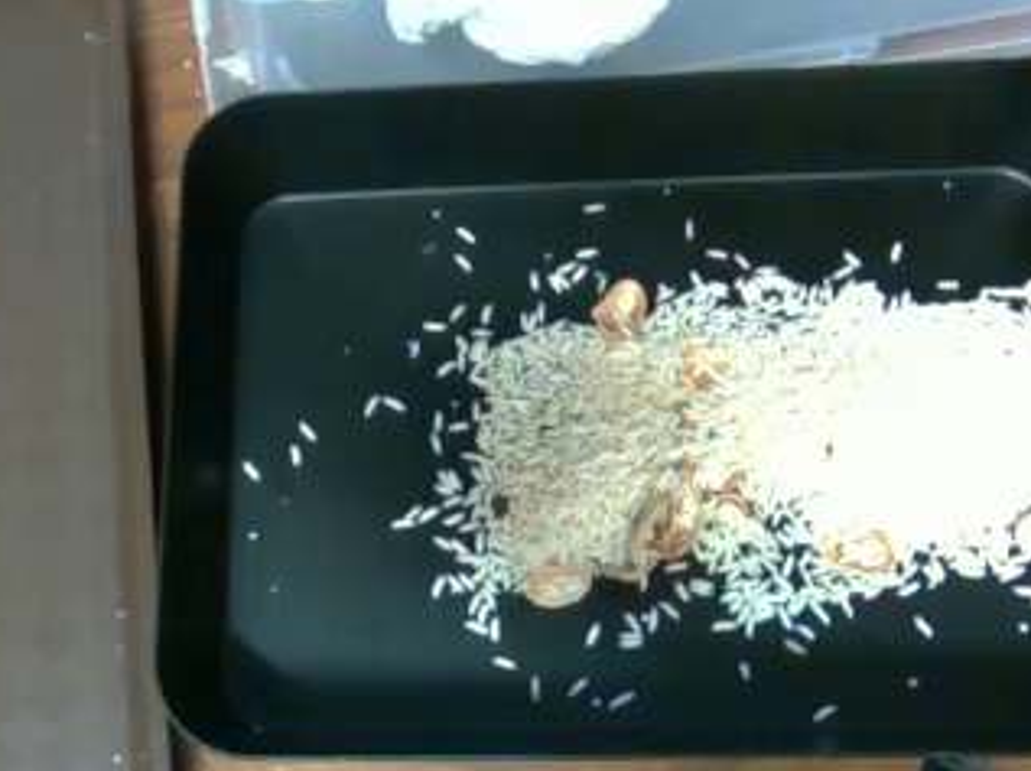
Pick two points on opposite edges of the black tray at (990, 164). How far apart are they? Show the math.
True size ≈ 18.8 cm
Edges: (735, 76), (735, 753)
Size in the image = 753 - 76 = 677 px
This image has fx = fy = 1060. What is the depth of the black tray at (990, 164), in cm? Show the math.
Depth = focal length · true size / size in the image = 1060 · 18.8 / 677 = 29.4 cm
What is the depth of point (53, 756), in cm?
29.4
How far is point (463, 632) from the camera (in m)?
0.294
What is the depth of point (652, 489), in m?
0.296
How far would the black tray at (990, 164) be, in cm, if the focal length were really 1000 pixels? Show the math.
Depth = focal length · true size / size in the image = 1000 · 18.8 / 677 = 27.8 cm
